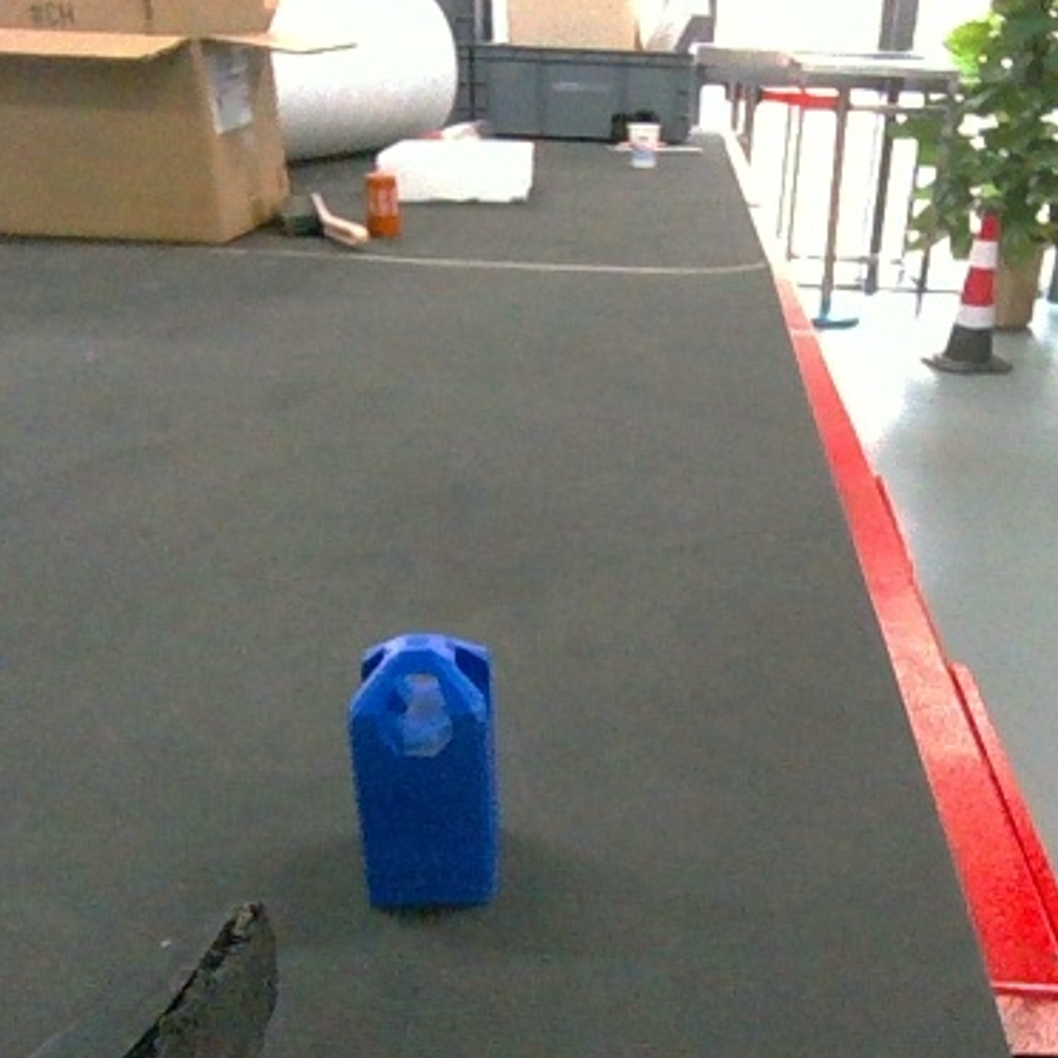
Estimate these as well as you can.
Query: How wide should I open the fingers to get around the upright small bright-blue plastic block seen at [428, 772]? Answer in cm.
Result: about 4.6 cm
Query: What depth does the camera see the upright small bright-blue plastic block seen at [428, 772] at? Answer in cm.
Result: about 37.2 cm
